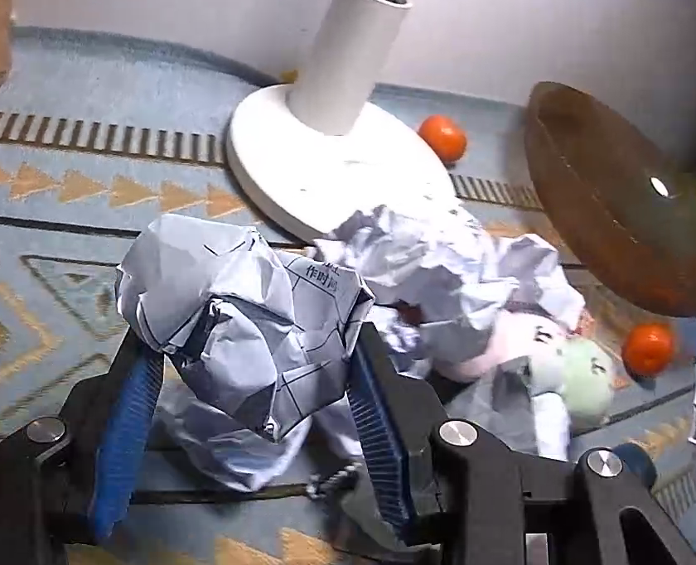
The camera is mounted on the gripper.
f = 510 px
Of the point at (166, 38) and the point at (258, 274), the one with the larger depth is the point at (166, 38).
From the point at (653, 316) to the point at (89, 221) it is 45.2 cm.
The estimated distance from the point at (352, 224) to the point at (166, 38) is 21.3 cm.
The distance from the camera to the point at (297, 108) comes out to 32.3 cm.
